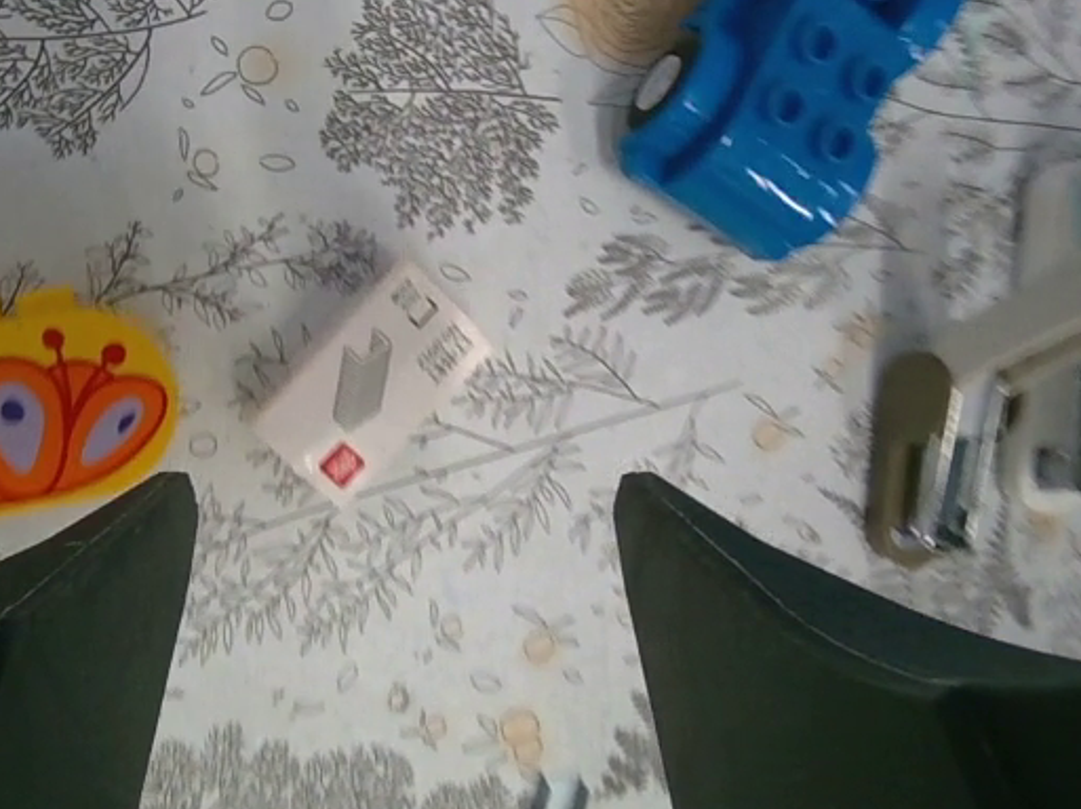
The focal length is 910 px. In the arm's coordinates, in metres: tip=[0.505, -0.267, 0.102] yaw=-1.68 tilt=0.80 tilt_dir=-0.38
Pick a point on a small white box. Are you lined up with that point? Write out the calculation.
Small white box: pixel (378, 376)
Going straight down, the gripper lands at: (338, 418)
Offset right in the picture ≈ 0.010 m
Offset up in the picture ≈ 0.010 m
Picture right, in the arm's axes = (cos(yaw), sin(yaw)) = (cos(-1.68), sin(-1.68)) = (-0.109, -0.994)
Picture up, in the arm's axes = (-sin(yaw), cos(yaw)) = (0.994, -0.109)
Move = offset right * picture right + offset up * picture up = 0.010 * (-0.109, -0.994) + 0.010 * (0.994, -0.109) = (0.009, -0.011) m
Target = tip + move = (0.505, -0.267) + (0.009, -0.011) = (0.514, -0.278) m
Distance to move = sqrt(0.009^2 + (-0.011)^2) = 0.014 m
Lined up (within 0.02 m)? 0.014 < 0.02, so yes
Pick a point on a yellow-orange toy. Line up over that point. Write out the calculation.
Yellow-orange toy: pixel (7, 409)
Going straight down, the gripper lands at: (338, 418)
Offset right in the picture ≈ -0.069 m
Offset up in the picture ≈ 0.007 m
Picture right, in the arm's axes = (cos(yaw), sin(yaw)) = (cos(-1.68), sin(-1.68)) = (-0.109, -0.994)
Picture up, in the arm's axes = (-sin(yaw), cos(yaw)) = (0.994, -0.109)
Move = offset right * picture right + offset up * picture up = -0.069 * (-0.109, -0.994) + 0.007 * (0.994, -0.109) = (0.014, 0.068) m
Target = tip + move = (0.505, -0.267) + (0.014, 0.068) = (0.519, -0.199) m
Distance to move = sqrt(0.014^2 + 0.068^2) = 0.069 m
Already lined up (within 0.02 m)? 0.069 >= 0.02, so no
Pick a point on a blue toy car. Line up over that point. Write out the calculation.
Blue toy car: pixel (831, 3)
Going straight down, the gripper lands at: (338, 418)
Offset right in the picture ≈ 0.111 m
Offset up in the picture ≈ 0.097 m
Picture right, in the arm's axes = (cos(yaw), sin(yaw)) = (cos(-1.68), sin(-1.68)) = (-0.109, -0.994)
Picture up, in the arm's axes = (-sin(yaw), cos(yaw)) = (0.994, -0.109)
Move = offset right * picture right + offset up * picture up = 0.111 * (-0.109, -0.994) + 0.097 * (0.994, -0.109) = (0.084, -0.121) m
Target = tip + move = (0.505, -0.267) + (0.084, -0.121) = (0.589, -0.388) m
Distance to move = sqrt(0.084^2 + (-0.121)^2) = 0.147 m
Already lined up (within 0.02 m)? 0.147 >= 0.02, so no
